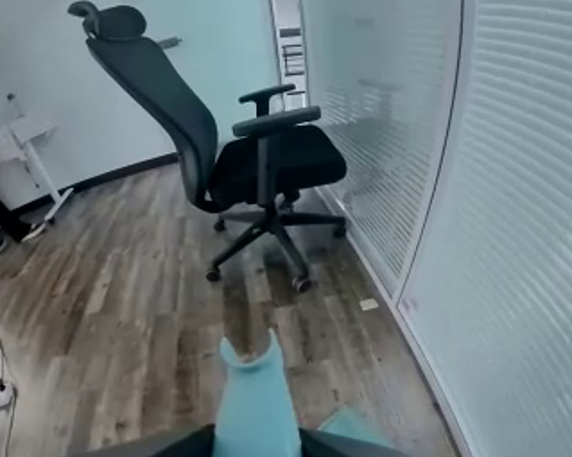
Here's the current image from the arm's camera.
I want to know how far point column 479, row 153 is from the camera. In m, please. Return JSON. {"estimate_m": 0.515}
closer one? point column 219, row 56 / the office chair at column 246, row 155
Return JSON. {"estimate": "office chair at column 246, row 155"}
Please report the distance between the lens and point column 447, row 239. In m, please. Return JSON. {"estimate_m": 0.651}
